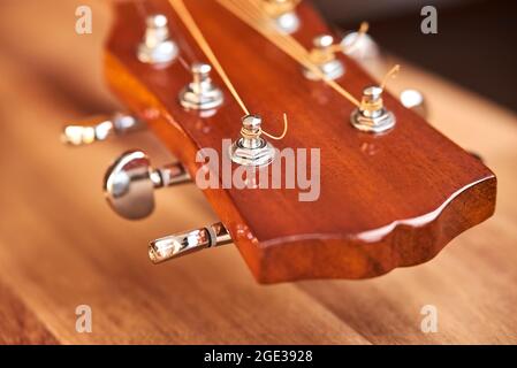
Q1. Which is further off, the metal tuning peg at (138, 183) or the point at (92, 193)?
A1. the point at (92, 193)

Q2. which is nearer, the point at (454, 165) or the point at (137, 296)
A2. the point at (454, 165)

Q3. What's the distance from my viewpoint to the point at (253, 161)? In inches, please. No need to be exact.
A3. 16 inches

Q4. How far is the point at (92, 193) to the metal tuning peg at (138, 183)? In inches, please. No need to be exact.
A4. 4 inches

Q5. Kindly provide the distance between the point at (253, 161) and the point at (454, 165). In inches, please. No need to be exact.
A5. 2 inches

